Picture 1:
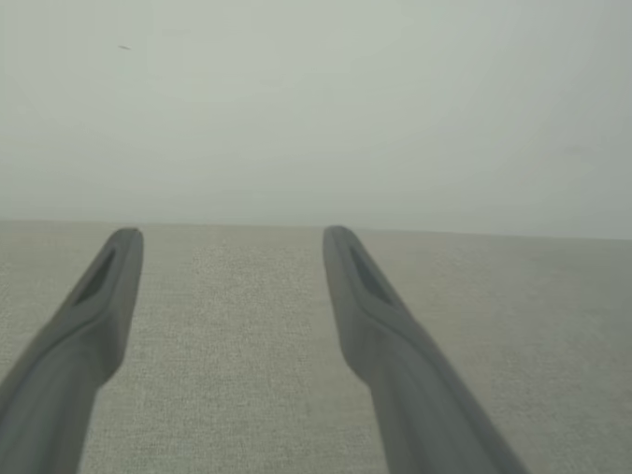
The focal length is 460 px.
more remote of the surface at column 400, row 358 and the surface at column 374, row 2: the surface at column 374, row 2
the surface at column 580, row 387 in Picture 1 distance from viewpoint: 33.5 centimetres
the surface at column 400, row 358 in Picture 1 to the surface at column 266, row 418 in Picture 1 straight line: 21.5 centimetres
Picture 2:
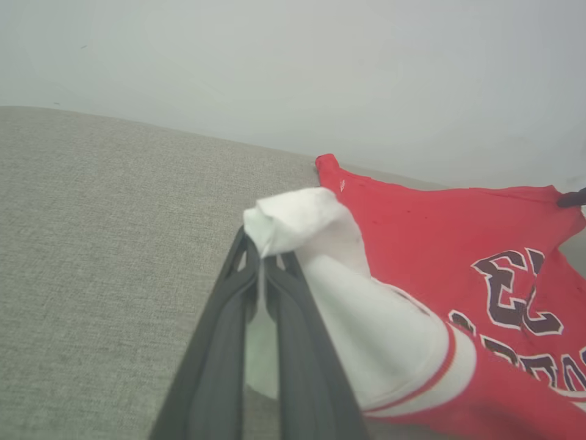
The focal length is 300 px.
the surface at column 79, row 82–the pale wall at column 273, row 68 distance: 34.9 centimetres
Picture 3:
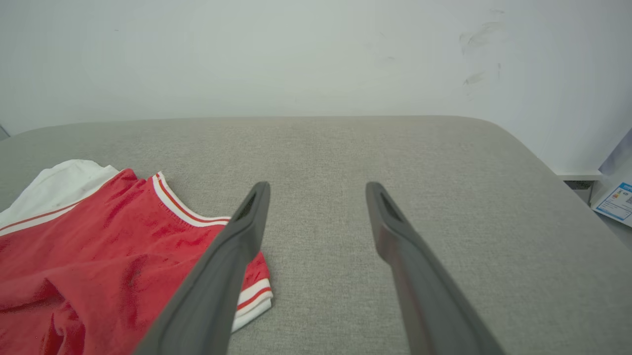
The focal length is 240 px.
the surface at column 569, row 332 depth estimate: 17.6 centimetres
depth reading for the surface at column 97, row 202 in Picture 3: 27.7 centimetres
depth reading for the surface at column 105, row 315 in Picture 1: 7.7 centimetres
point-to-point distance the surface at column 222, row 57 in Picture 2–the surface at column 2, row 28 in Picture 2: 36.9 centimetres
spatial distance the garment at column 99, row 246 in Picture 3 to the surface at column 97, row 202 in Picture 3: 6.8 centimetres
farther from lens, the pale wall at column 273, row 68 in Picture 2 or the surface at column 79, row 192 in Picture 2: the pale wall at column 273, row 68 in Picture 2
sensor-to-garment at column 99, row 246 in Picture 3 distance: 23.7 centimetres
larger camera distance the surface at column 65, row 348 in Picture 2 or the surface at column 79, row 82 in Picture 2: the surface at column 79, row 82 in Picture 2
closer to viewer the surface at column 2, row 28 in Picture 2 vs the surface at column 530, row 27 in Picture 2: the surface at column 2, row 28 in Picture 2
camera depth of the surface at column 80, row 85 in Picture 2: 49.5 centimetres
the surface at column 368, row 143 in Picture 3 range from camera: 38.5 centimetres
